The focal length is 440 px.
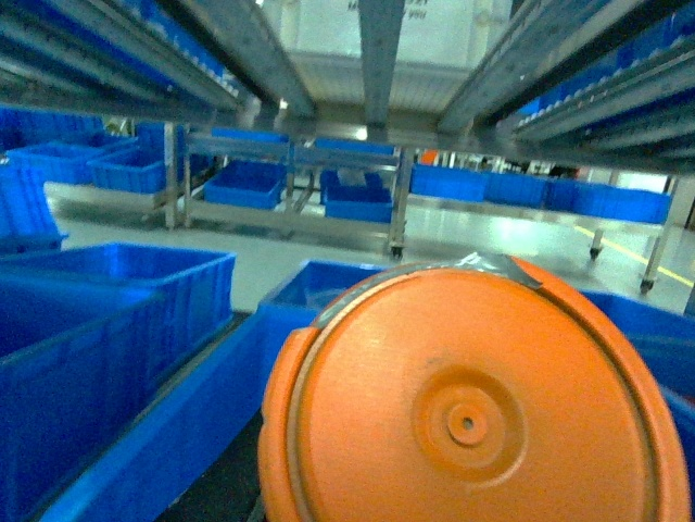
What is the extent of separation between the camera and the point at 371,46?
0.44 metres

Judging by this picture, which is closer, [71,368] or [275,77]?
[71,368]

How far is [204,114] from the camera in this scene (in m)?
0.92

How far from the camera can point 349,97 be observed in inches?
32.80

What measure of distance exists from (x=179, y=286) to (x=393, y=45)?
0.54 meters

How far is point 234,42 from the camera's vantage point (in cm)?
49.3

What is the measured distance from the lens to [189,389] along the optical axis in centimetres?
35.8

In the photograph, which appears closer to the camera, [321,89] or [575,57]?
[575,57]

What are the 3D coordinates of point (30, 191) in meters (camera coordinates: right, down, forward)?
(-0.747, -0.182, 1.003)

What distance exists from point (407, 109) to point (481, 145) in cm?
17.7

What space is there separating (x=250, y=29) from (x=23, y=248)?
2.750 ft

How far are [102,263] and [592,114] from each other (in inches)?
41.26

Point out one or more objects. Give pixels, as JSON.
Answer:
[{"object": "round orange cap", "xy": [467, 413]}]

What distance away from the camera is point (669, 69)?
0.48m

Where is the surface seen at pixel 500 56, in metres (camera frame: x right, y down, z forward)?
(0.144, -0.214, 0.433)

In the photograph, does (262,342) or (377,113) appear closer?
(262,342)

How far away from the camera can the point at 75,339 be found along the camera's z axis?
45.3cm

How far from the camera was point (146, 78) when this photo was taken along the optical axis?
0.80 m
